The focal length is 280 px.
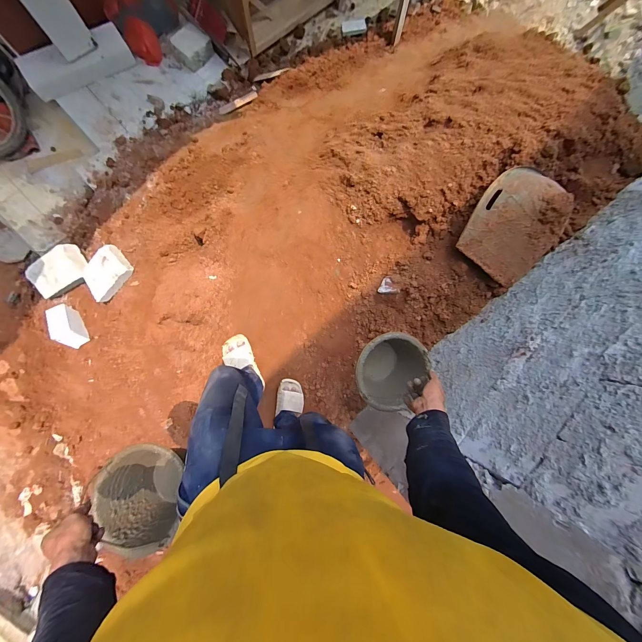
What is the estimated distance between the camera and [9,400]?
1832mm

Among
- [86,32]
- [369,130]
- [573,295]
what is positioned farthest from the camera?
[86,32]

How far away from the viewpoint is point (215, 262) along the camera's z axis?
125.1cm

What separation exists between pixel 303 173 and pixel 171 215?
0.741 metres

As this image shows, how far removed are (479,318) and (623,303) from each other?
1.819 ft

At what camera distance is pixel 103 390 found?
1712 mm

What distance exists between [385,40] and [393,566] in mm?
2915

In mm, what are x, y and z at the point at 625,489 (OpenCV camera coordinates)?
(480, 266, 438)

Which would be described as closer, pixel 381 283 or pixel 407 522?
pixel 407 522

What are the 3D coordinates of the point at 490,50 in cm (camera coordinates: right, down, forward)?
(107.5, -171.5, 176.2)

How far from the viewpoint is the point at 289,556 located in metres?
0.212

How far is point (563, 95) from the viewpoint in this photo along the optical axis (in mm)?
1185

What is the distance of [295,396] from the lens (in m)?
1.372

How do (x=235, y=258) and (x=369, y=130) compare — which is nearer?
(x=235, y=258)

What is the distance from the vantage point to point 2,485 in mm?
1736

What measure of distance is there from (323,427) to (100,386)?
1688 mm

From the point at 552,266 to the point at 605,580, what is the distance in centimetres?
111.2

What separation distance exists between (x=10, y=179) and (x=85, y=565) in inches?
100.55

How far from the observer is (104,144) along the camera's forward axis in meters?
1.862

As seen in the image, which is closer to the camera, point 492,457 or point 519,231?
point 492,457

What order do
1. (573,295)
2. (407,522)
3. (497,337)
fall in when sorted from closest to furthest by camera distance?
(407,522) → (573,295) → (497,337)

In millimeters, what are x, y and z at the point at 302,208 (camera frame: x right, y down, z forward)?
(-86, -527, 1305)

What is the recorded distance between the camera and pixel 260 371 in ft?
4.418
